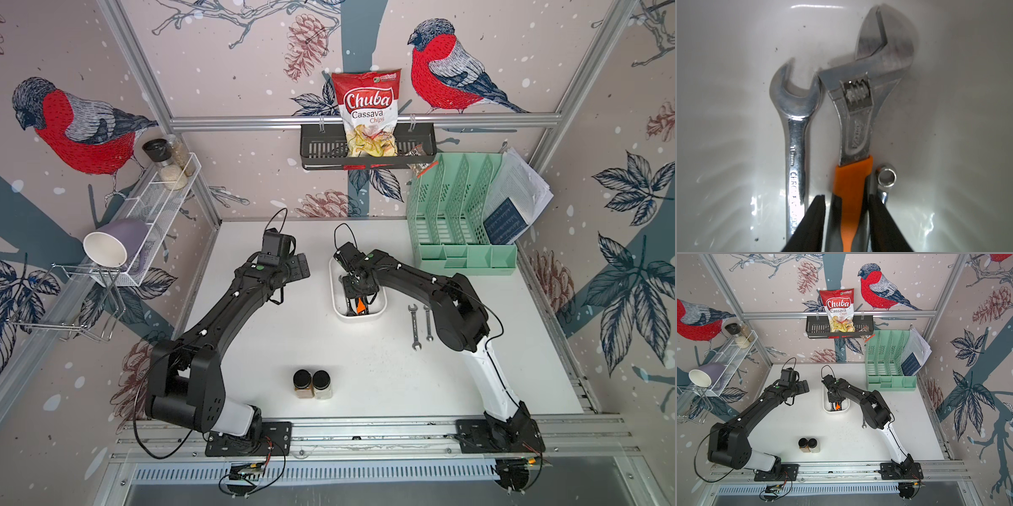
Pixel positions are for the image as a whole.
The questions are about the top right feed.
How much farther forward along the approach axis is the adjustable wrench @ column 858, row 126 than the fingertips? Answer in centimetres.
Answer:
1.8 centimetres
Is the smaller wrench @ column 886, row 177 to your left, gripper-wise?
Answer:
no
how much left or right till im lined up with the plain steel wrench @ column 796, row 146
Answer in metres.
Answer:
left by 0.032 metres
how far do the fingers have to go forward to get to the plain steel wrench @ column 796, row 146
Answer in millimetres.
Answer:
19 millimetres
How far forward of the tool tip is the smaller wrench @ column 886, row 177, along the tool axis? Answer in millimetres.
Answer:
16 millimetres
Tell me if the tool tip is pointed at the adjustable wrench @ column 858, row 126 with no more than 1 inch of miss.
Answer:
no
